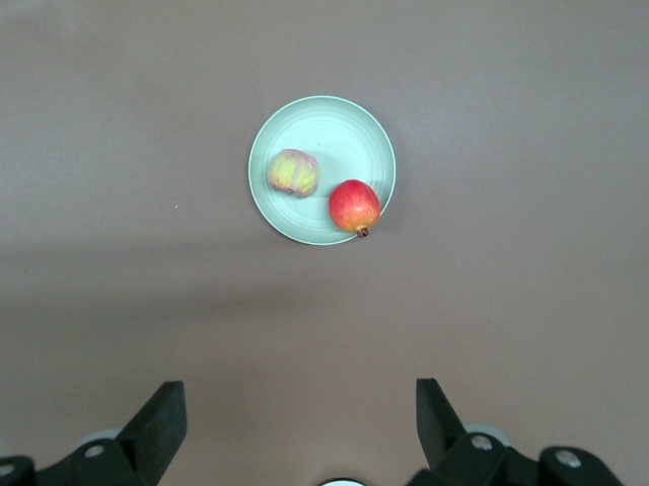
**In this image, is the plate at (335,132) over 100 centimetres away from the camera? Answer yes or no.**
No

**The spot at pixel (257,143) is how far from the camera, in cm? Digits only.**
60

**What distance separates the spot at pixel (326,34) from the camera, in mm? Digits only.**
590

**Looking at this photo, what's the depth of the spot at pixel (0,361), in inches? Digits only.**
27

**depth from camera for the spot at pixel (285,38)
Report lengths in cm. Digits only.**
59

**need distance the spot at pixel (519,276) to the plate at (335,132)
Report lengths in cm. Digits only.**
38

